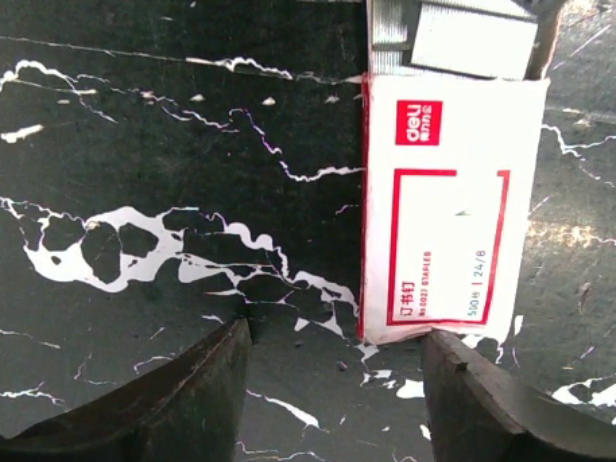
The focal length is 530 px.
- range to the box seen at (452, 208) (cm): 12.2
- the point at (138, 358) z-depth (cm): 15.8
- distance from camera to the point at (96, 292) (cm): 15.1
- farthest of the point at (206, 393) and the point at (295, 166): point at (295, 166)
- the point at (310, 61) vs the point at (317, 283) farther: point at (317, 283)
- the point at (324, 31) distance from lens (cm): 12.3
- direct distance the point at (324, 31)–the box seen at (452, 208) (cm): 5.0
